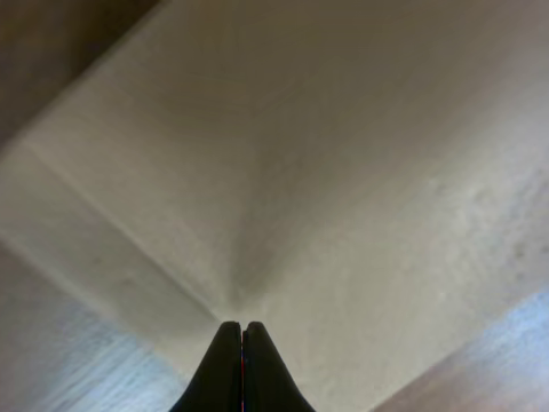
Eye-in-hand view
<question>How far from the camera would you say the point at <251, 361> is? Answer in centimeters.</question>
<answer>7.3 cm</answer>
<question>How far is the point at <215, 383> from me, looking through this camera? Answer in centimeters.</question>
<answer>6.3 cm</answer>
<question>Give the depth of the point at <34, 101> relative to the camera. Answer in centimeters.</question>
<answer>16.4 cm</answer>
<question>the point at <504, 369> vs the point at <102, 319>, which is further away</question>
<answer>The point at <504, 369></answer>
